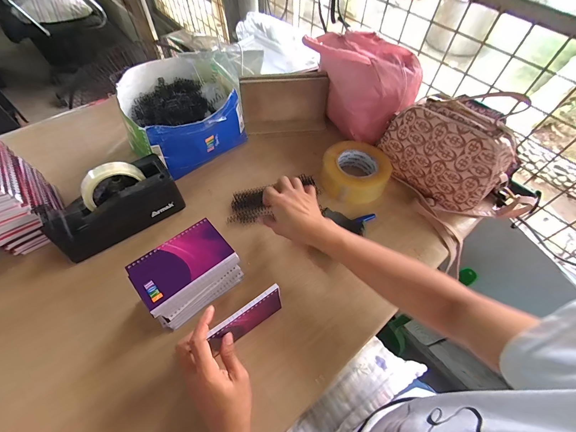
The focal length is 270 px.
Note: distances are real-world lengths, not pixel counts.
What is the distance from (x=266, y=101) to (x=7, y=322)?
621mm

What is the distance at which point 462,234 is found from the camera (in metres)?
0.532

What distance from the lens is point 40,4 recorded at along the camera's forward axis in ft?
5.951

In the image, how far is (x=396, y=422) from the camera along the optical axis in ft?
0.981

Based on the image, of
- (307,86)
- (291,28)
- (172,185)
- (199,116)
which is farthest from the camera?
(291,28)

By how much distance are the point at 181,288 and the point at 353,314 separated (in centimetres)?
26.5

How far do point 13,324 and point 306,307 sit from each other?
0.459 m

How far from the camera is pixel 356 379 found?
20.14 inches

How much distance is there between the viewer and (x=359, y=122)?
598 mm

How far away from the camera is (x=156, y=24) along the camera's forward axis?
165.3 centimetres

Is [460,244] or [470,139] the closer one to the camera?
[470,139]

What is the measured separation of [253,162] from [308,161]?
128 millimetres

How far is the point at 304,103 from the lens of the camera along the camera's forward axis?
2.166 ft

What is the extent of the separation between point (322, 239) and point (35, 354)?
46.1cm

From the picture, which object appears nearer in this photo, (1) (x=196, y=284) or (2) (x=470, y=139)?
(1) (x=196, y=284)

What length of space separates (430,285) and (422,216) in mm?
219

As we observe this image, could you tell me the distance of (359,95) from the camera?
55.4 cm

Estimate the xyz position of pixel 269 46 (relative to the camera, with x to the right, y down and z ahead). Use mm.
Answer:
(-54, -491, 798)

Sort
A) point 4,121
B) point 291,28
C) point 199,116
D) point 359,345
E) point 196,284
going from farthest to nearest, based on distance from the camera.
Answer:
point 4,121, point 291,28, point 199,116, point 359,345, point 196,284

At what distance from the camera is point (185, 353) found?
32.6 centimetres

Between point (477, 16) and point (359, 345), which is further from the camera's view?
point (477, 16)

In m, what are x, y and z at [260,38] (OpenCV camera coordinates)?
(-0.083, -0.530, 0.823)

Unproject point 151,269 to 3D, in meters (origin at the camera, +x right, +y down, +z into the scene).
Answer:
(-0.188, 0.073, 0.378)
